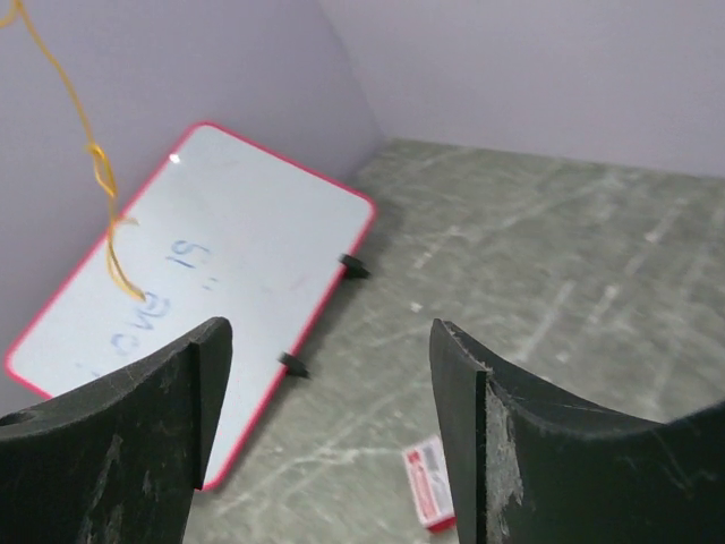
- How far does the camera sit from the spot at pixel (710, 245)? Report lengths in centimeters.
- 45.1 centimeters.
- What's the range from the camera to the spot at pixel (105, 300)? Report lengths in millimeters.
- 601 millimeters.
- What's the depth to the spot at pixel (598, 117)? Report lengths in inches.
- 21.8 inches.
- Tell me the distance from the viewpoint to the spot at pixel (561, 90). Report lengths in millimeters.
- 562 millimeters.
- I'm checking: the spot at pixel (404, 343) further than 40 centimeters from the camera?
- Yes.
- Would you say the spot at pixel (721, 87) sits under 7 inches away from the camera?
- No.
